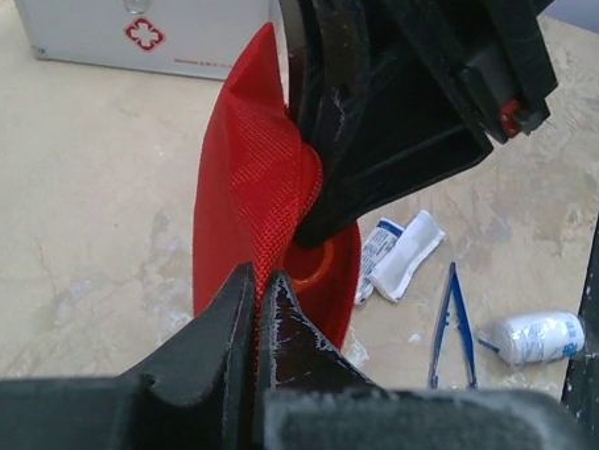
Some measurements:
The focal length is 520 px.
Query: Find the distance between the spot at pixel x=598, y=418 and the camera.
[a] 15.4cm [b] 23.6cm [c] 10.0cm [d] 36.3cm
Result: [d]
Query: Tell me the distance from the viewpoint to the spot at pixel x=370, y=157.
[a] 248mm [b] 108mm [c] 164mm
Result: [c]
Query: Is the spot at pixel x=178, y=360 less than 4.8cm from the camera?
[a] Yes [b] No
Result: [b]
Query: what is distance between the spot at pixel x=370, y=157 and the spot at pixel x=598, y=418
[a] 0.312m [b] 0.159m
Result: [a]
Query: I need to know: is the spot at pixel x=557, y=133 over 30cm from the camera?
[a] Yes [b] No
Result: [a]
